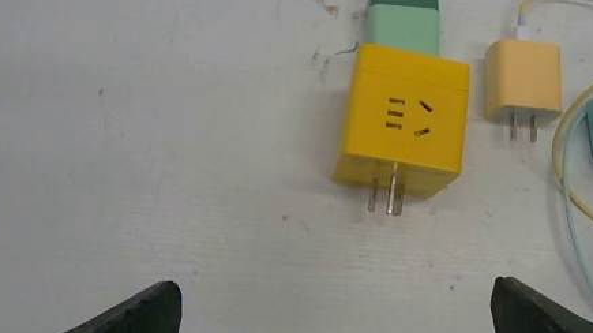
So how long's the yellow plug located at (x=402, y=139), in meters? Around 0.090 meters, longest side.
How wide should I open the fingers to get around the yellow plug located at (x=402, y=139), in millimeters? Something like 58 millimeters.
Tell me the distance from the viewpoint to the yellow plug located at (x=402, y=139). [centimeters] Close to 25.2 centimeters.
